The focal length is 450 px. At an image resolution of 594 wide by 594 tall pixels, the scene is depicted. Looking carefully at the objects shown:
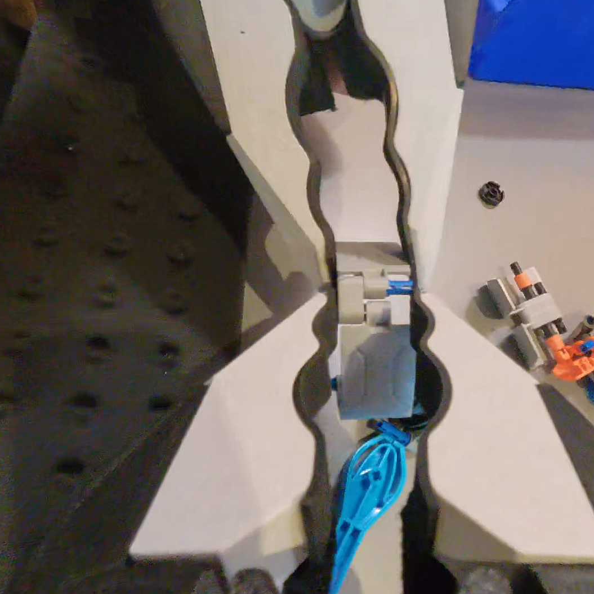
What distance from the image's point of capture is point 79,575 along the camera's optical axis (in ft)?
0.207

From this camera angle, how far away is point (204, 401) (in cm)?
9.1

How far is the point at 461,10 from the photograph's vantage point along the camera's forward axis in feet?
0.432

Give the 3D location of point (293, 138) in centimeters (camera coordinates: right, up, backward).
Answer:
(0.2, 4.7, -14.4)

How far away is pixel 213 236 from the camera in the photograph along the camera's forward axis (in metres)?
0.206

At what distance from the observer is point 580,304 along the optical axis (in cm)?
25.6

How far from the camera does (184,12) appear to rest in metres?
0.145

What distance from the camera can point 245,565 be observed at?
0.062m

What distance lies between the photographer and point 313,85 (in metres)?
0.174

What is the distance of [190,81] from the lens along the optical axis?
0.238 meters
